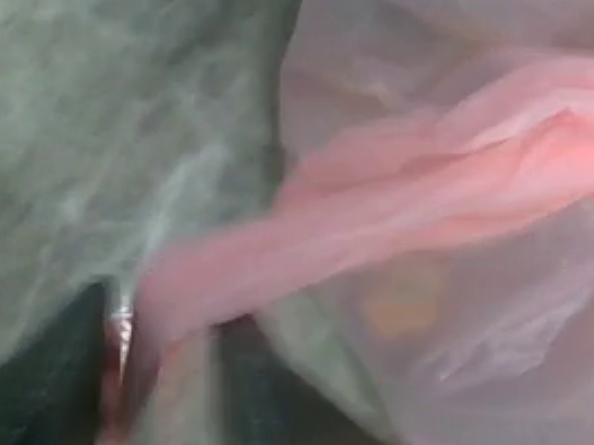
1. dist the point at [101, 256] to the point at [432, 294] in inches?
4.0 in.
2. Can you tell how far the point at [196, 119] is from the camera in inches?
10.2 in.
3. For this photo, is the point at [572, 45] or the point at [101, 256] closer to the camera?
The point at [572, 45].
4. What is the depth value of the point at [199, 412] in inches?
10.8 in.
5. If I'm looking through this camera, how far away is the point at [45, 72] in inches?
9.6 in.
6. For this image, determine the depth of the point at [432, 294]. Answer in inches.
8.3 in.
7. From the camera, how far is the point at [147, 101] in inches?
10.0 in.
